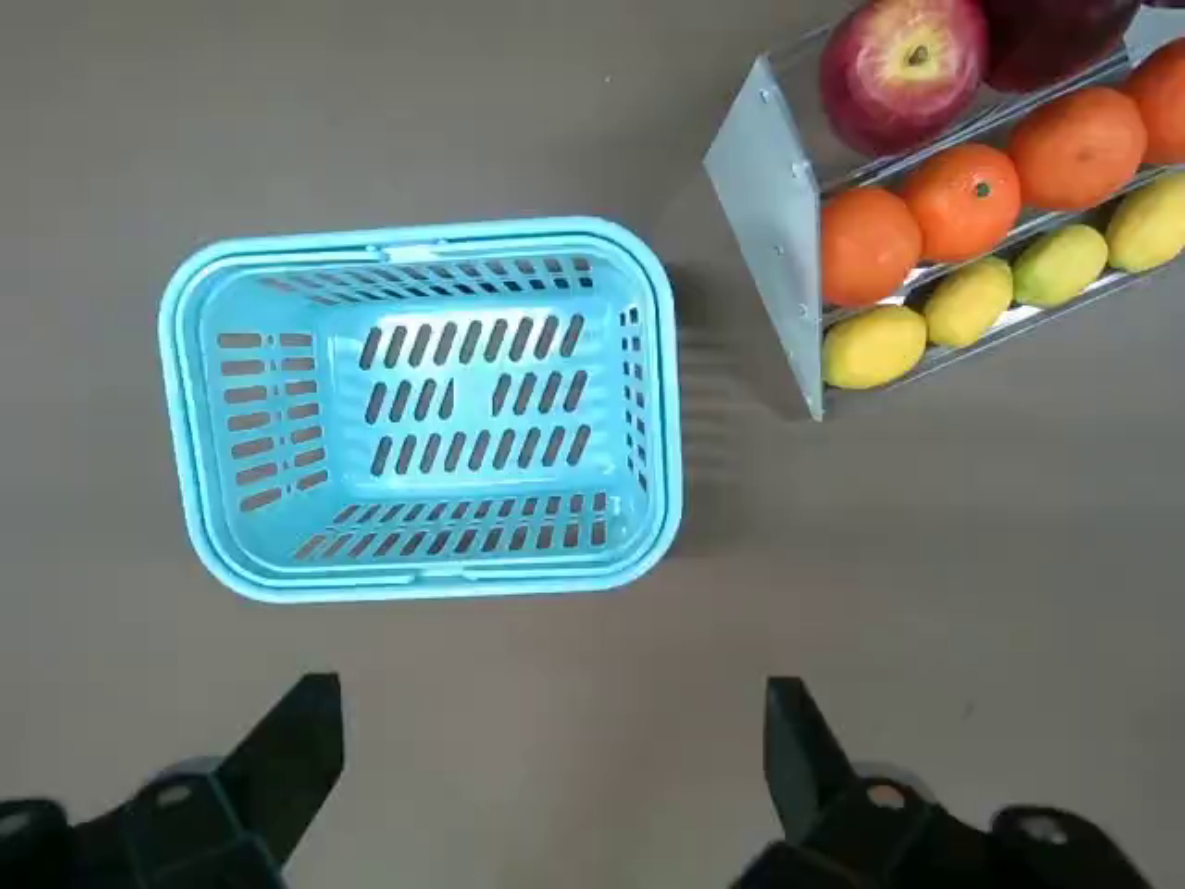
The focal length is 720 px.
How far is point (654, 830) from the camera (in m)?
0.686
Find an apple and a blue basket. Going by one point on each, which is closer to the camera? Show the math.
Apple: at (902, 65), depth ≈ 34.2 cm
Blue basket: at (417, 412), depth ≈ 62.9 cm
Compare the depths: 34.2 < 62.9
Closer: apple
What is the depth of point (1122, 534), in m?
0.632
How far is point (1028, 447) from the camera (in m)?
0.622
